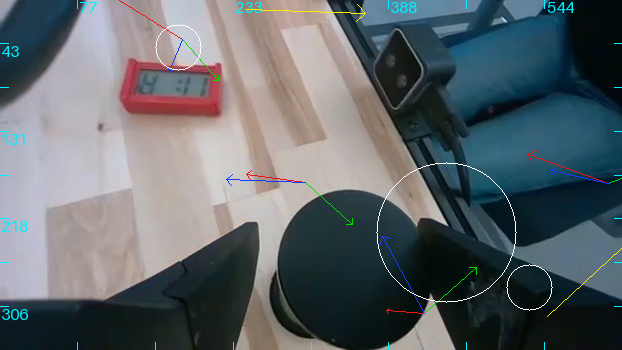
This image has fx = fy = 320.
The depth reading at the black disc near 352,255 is 3.7 in.
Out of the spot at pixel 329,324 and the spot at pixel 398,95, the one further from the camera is the spot at pixel 398,95.
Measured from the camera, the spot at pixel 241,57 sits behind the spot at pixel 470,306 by 6.7 in.
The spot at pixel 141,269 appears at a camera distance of 6.9 in.
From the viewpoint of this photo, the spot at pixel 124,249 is 7.0 in away.
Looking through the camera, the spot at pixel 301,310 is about 3.4 in away.
